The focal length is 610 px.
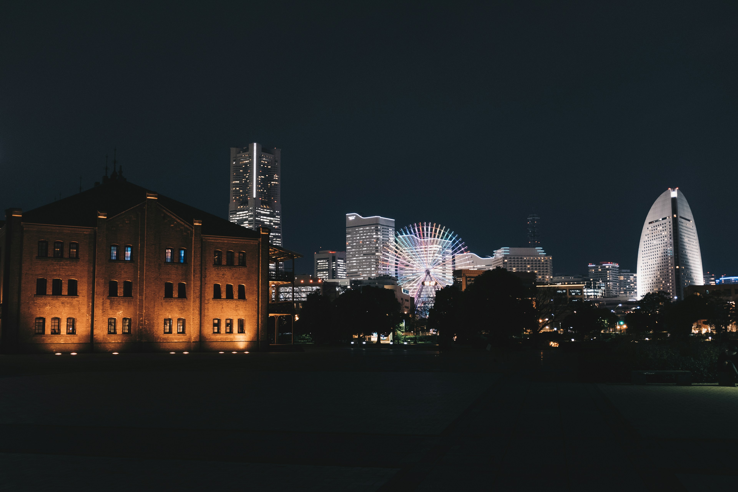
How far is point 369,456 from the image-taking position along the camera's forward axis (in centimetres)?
939

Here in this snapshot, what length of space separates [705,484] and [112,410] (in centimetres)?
1260

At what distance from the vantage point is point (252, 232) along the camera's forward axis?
6003cm

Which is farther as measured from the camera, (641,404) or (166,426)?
(641,404)

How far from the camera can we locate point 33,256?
49688 millimetres

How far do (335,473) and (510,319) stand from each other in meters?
56.8

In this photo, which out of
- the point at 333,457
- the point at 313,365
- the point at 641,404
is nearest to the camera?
the point at 333,457

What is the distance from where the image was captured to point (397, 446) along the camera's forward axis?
10.2 m

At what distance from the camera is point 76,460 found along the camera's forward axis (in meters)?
9.06

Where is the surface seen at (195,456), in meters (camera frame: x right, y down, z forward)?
(-2.67, 3.24, 9.40)

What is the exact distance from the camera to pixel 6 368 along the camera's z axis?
1235 inches

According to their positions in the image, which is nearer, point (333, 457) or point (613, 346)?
point (333, 457)

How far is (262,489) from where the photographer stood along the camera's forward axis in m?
7.35

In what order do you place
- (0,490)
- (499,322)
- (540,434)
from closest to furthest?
(0,490) < (540,434) < (499,322)

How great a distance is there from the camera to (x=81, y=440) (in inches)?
428

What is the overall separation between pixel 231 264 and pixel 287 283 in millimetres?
9416

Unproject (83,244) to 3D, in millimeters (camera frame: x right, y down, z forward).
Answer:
(-24172, -106, 51688)

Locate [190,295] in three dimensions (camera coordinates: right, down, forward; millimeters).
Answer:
(-16184, 4449, 55344)

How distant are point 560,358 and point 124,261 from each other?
36.9 metres

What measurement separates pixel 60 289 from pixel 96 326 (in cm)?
413

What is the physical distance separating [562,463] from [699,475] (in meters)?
1.77

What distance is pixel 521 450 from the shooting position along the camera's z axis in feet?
32.5

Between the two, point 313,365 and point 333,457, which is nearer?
point 333,457
